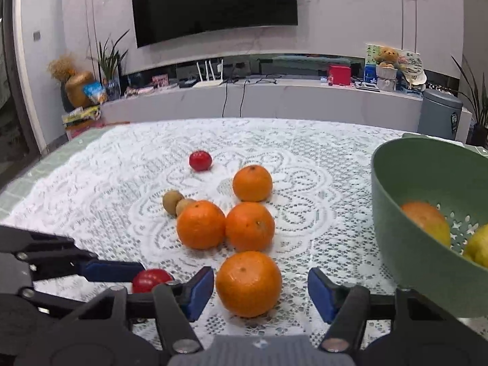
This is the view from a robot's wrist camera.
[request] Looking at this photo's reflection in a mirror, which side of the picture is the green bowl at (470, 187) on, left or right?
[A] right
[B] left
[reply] [B]
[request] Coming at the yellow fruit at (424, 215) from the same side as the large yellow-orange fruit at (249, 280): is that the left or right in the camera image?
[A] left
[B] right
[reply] [A]
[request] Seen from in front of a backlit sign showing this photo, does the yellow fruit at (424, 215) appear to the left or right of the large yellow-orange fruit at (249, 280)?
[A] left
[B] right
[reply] [B]
